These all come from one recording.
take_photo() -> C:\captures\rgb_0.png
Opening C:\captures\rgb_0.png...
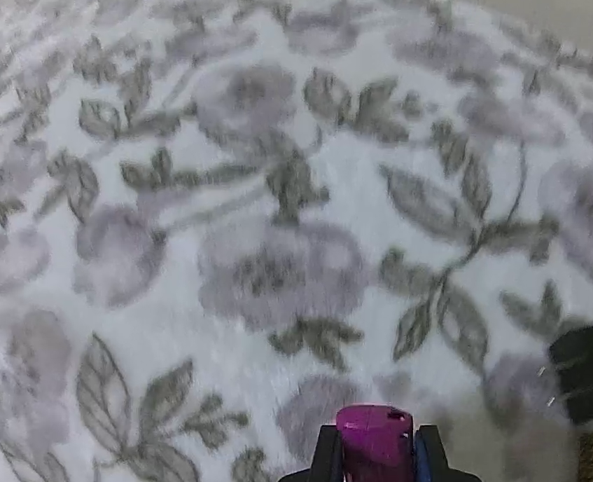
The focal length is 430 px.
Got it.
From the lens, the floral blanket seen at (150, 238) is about 20.2 cm away.
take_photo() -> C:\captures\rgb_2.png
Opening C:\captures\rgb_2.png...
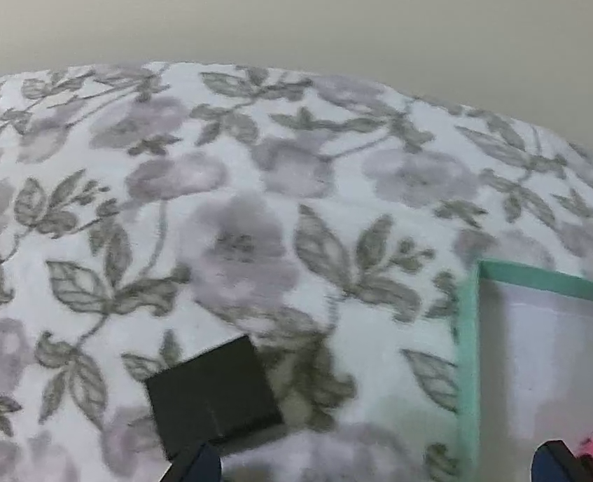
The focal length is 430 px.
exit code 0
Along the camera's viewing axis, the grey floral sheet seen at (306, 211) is 24.3 cm out.
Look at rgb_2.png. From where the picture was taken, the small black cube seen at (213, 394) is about 16.0 cm away.
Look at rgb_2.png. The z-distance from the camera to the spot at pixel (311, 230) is 23.9 cm.
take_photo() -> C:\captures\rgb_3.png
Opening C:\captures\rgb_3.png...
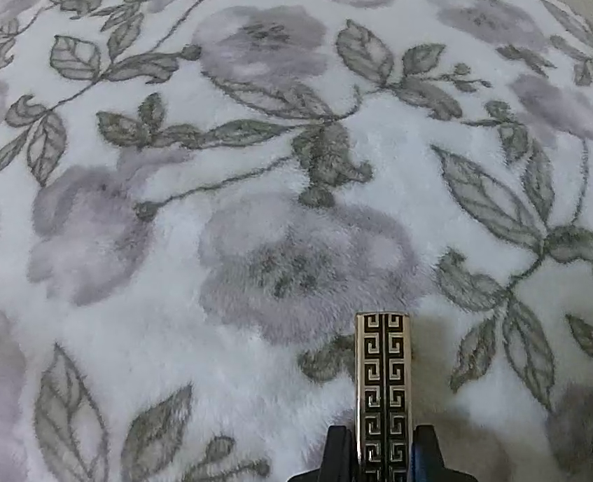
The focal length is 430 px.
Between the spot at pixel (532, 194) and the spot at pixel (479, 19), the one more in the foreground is the spot at pixel (532, 194).
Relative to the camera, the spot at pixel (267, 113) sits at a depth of 17.0 cm.
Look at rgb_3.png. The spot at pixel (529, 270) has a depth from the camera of 14.5 cm.
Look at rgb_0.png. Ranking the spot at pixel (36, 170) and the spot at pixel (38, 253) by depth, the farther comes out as the spot at pixel (36, 170).
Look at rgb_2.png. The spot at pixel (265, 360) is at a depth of 19.8 cm.
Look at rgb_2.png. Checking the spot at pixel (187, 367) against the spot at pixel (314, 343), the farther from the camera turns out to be the spot at pixel (314, 343).
